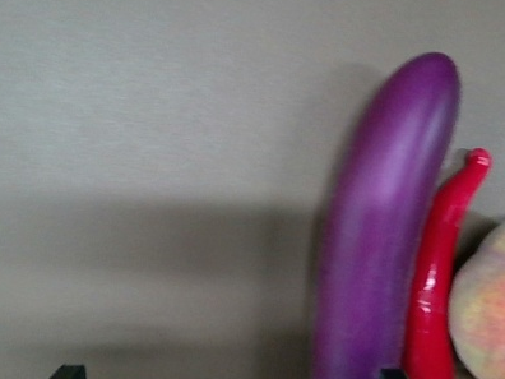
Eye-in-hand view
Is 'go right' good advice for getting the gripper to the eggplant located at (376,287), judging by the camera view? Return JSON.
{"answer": "yes"}
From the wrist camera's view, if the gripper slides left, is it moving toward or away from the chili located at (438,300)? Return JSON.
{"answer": "away from"}
